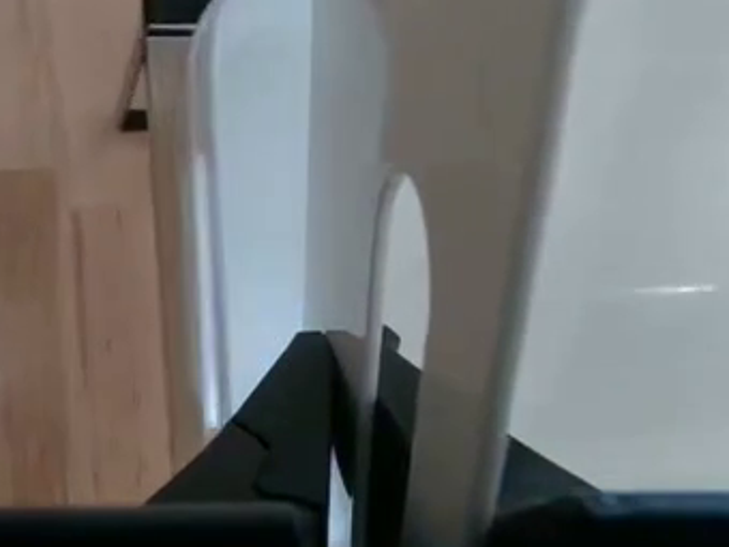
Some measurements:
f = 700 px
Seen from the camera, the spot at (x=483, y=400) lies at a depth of 6.5 centimeters.
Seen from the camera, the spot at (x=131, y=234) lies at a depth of 35.8 centimeters.
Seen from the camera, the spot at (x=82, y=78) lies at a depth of 33.7 centimeters.
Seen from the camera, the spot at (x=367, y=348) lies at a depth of 9.4 centimeters.
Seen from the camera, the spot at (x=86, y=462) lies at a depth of 36.4 centimeters.
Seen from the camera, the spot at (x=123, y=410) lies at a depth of 36.9 centimeters.
